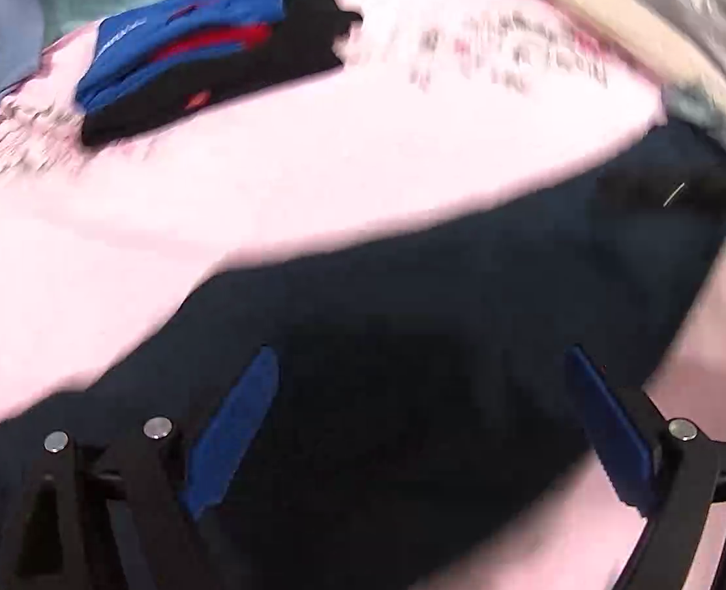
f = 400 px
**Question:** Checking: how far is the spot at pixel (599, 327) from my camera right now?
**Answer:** Depth: 0.20 m.

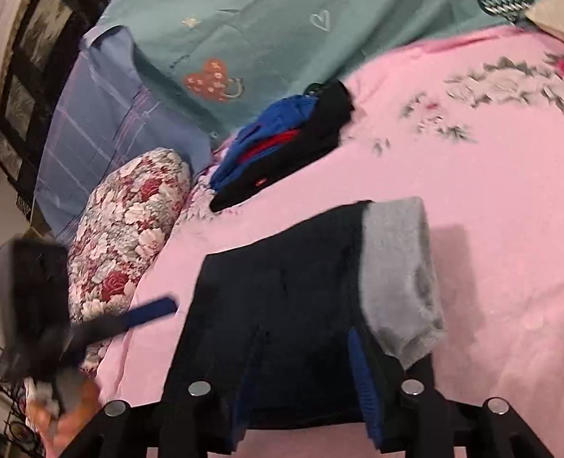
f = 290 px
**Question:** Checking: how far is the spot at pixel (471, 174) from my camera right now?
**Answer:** Depth: 0.24 m.

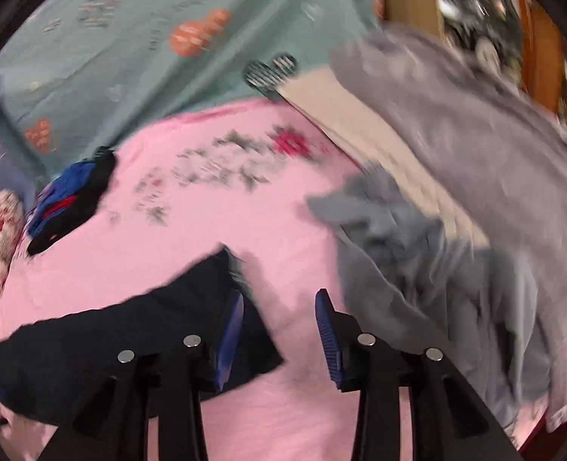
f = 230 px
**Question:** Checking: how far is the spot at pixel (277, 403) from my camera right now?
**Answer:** Depth: 0.14 m.

